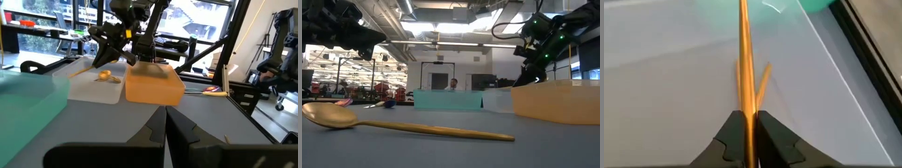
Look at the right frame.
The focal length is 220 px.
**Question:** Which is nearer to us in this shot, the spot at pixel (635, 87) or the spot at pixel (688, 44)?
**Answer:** spot at pixel (635, 87)

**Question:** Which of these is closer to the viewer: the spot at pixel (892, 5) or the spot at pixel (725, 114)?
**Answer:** spot at pixel (725, 114)

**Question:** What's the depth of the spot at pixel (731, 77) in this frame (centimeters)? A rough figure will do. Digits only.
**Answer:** 21

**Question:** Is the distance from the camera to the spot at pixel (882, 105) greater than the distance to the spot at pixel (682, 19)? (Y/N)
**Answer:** Y

